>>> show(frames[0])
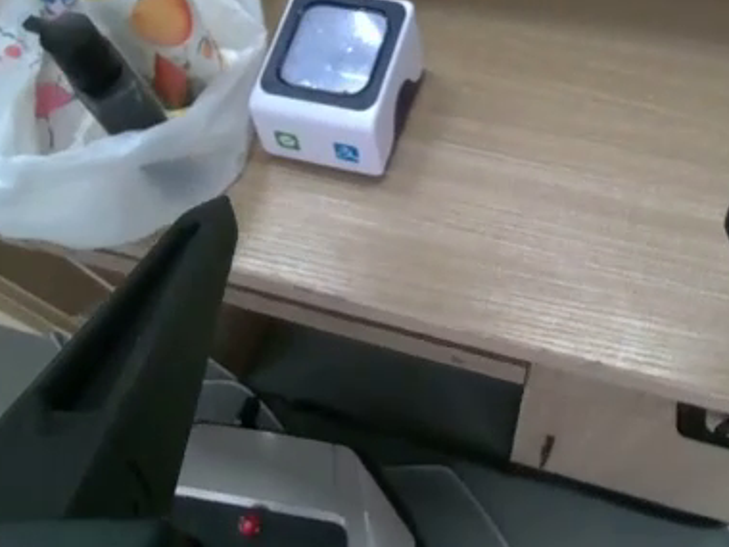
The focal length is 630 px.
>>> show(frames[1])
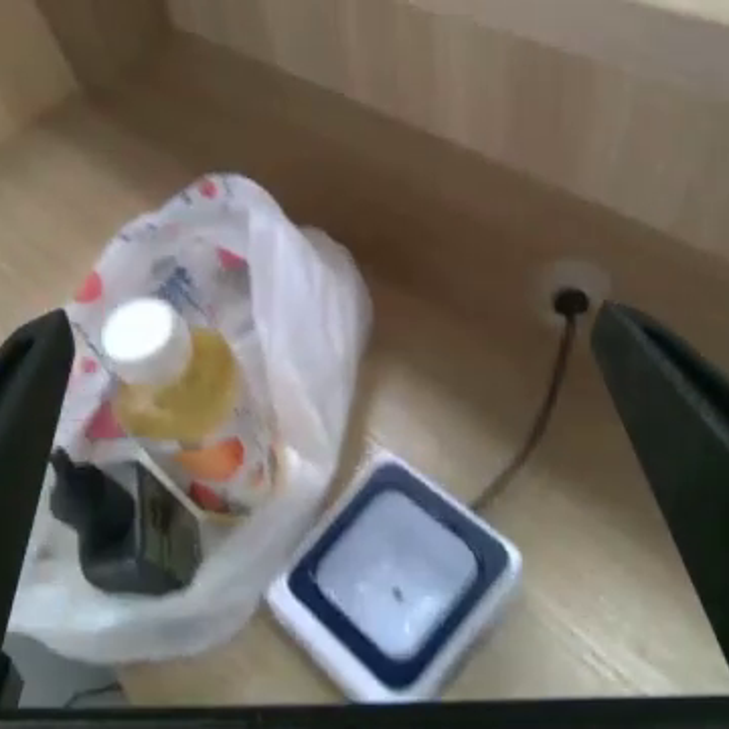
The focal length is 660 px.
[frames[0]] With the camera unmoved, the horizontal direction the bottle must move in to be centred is right.
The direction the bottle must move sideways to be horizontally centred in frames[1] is right.
